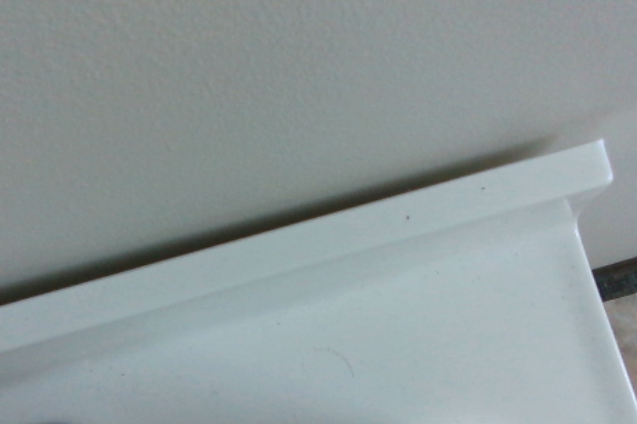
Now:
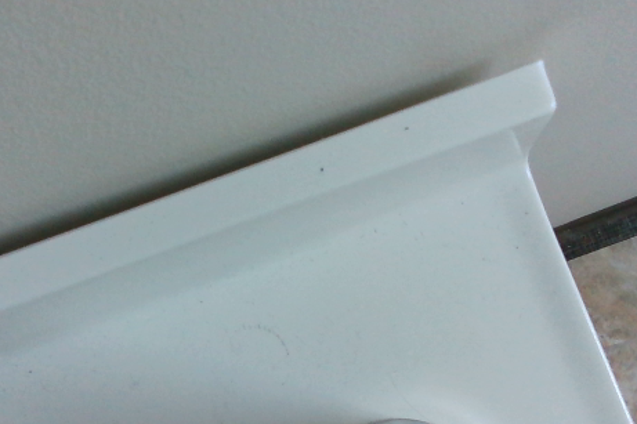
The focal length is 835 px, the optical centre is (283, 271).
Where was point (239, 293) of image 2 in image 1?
[313, 318]
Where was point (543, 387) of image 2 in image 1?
[579, 422]
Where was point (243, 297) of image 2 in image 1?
[317, 322]
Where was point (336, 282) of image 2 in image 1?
[400, 315]
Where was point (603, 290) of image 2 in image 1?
hidden
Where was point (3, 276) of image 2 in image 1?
[125, 289]
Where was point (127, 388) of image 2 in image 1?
[208, 396]
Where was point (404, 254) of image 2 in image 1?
[462, 295]
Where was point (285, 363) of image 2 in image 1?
[350, 384]
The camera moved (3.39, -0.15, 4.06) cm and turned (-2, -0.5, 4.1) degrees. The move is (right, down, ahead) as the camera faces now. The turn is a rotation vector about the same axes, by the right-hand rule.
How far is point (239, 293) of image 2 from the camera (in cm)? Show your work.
Match in image 1: (313, 318)
Lens distortion: small
Corrected for the turn = (313, 318) rotated by (2, 0.5, -4.1) degrees = (322, 286)
Parallax in x = 322 - 239 = 83 px
Pixels from centre = 322 - 283 = 39 px
Depth = (focal length * move right - pixels from centre * move ahead) / parallax = (835 * 3.39 - 39 * 4.06) / 83 = (2830.65 - 158.34) / 83 = 2672.31 / 83 = 32.2 cm
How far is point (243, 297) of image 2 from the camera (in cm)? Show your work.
Match in image 1: (317, 322)
Lens distortion: small
Corrected for the turn = (317, 322) rotated by (2, 0.5, -4.1) degrees = (327, 290)
Parallax in x = 327 - 243 = 84 px
Pixels from centre = 327 - 283 = 44 px
Depth = (focal length * move right - pixels from centre * move ahead) / parallax = (835 * 3.39 - 44 * 4.06) / 84 = (2830.65 - 178.64) / 84 = 2652.01 / 84 = 31.6 cm
